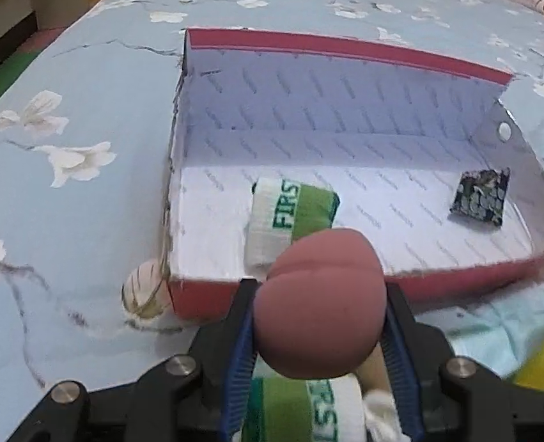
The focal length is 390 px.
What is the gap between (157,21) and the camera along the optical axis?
0.518m

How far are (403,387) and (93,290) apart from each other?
189 mm

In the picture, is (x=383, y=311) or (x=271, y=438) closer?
(x=383, y=311)

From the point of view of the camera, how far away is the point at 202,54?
0.252 meters

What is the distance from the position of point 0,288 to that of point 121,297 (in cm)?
8.3

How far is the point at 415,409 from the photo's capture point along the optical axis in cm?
7.1

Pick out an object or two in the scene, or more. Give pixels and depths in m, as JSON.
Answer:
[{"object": "white-and-green sock roll", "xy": [291, 214], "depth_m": 0.227}, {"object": "floral bedspread", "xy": [44, 149], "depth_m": 0.288}, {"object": "rolled dusty-pink sock", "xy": [322, 307], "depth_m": 0.098}]

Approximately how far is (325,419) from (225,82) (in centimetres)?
23.0

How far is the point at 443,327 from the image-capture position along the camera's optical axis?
19.3 cm

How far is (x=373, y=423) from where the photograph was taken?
0.513ft

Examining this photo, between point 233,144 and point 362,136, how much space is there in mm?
113

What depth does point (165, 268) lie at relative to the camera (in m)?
0.183

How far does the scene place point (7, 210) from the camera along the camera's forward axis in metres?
0.242

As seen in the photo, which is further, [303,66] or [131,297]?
[303,66]

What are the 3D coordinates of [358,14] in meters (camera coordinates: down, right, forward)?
(-0.384, 0.156, 0.645)

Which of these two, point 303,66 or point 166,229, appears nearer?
point 166,229

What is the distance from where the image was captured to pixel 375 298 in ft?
0.332

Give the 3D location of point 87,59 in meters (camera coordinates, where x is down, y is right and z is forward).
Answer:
(-0.190, -0.231, 0.413)
